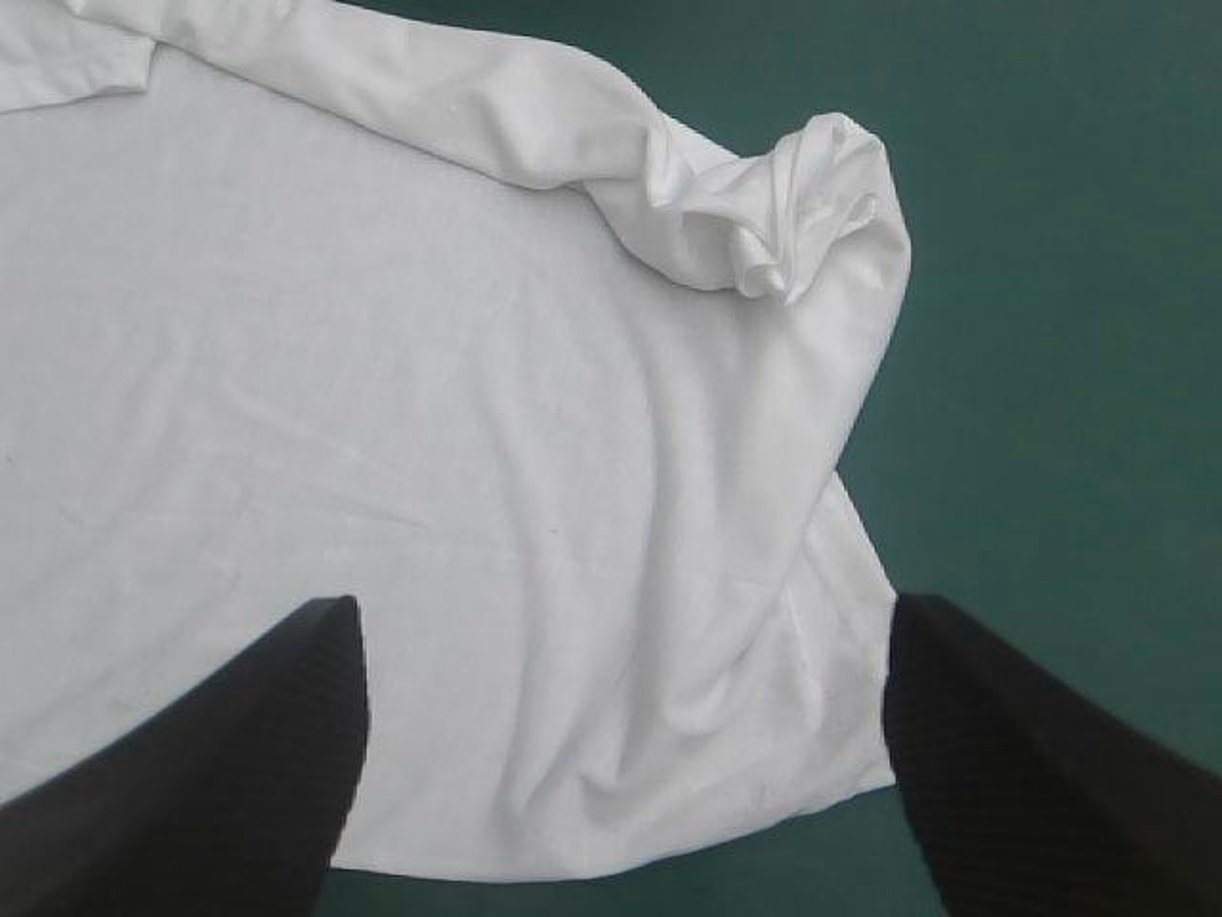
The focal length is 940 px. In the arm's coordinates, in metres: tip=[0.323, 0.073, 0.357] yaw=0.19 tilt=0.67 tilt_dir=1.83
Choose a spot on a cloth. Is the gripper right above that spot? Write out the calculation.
Cloth: at (388, 314)
Spot straight below the gripper: (644, 699)
Gap right in the picture ≈ -0.120 m
Gap up in the picture ≈ 0.170 m
Picture right, in the arm's axes = (cos(yaw), sin(yaw)) = (cos(0.19), sin(0.19)) = (0.982, 0.189)
Picture up, in the arm's axes = (-sin(yaw), cos(yaw)) = (-0.189, 0.982)
Move = gap right · picture right + gap up · picture up = -0.120 · (0.982, 0.189) + 0.170 · (-0.189, 0.982) = (-0.150, 0.144) m
Target = tip + move = (0.323, 0.073) + (-0.150, 0.144) = (0.173, 0.217) m
Length of the move = √((-0.150)² + 0.144²) = 0.208 m
Lined up (within 0.02 m)? 0.208 ≥ 0.02, so no
